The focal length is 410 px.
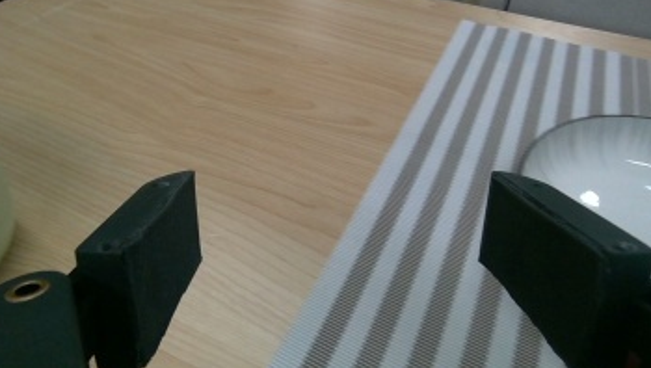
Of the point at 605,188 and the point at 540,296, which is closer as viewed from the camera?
the point at 540,296

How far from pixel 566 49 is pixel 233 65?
322 mm

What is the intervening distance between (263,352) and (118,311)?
151mm

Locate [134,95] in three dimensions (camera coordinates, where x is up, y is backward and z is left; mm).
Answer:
(76, -337, 164)

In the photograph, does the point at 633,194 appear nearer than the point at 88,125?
Yes

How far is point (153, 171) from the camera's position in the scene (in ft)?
0.917

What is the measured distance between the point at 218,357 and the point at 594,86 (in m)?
0.368

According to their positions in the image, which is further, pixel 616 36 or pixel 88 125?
pixel 616 36

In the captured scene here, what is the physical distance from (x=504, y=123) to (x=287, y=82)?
18.2cm

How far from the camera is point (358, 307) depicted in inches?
8.61

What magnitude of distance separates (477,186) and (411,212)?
52 mm

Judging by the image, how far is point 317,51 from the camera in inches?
15.28

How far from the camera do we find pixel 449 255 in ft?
0.792

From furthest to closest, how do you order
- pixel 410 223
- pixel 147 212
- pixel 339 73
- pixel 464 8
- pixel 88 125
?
pixel 464 8
pixel 339 73
pixel 88 125
pixel 410 223
pixel 147 212

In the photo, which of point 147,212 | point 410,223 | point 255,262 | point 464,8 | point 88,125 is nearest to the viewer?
point 147,212

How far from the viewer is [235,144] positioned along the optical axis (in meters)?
0.300

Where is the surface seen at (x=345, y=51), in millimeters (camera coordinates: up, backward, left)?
(129, -389, -19)

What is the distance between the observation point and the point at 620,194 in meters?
0.269

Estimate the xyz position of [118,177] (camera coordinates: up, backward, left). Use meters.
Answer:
(0.005, -0.276, 0.145)

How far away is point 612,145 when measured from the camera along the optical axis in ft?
0.910

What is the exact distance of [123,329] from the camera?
0.066 meters

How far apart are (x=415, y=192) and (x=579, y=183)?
0.351 ft

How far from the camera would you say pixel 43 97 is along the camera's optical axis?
332 mm
